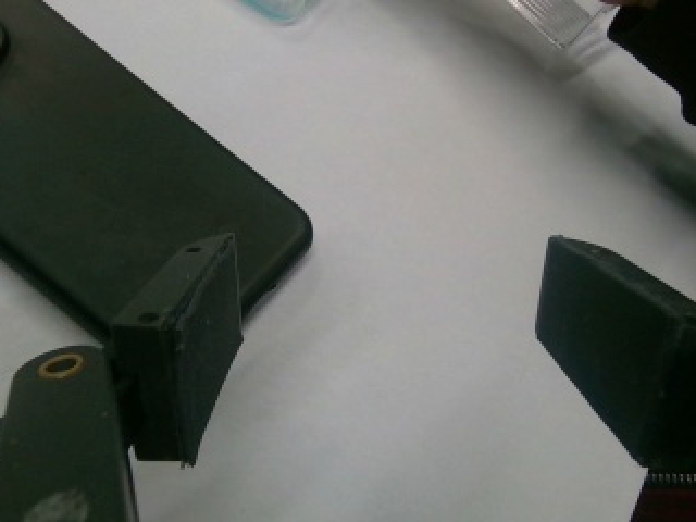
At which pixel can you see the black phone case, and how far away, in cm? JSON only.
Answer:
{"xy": [64, 164], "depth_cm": 14.4}

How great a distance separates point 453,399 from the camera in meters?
0.169

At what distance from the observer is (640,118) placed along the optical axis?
34.9cm

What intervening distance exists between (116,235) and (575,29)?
1.271 feet

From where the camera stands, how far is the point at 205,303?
0.260 ft

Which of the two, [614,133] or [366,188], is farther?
[614,133]

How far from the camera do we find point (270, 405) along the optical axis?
14.3 centimetres

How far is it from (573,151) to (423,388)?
0.199 meters

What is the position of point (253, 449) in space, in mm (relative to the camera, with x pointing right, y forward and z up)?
(-27, 135, -54)

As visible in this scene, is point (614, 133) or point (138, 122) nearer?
point (138, 122)

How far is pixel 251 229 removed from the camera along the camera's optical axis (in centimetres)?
15.9

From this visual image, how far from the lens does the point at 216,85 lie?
0.200 m

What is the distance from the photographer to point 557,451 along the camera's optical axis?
0.577 feet

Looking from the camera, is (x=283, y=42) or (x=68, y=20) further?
(x=283, y=42)

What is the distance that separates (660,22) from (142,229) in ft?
1.021

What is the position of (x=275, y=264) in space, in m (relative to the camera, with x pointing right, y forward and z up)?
(-0.024, 0.157, -0.001)

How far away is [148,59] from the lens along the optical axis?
0.192 meters

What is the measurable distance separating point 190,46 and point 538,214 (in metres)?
0.185
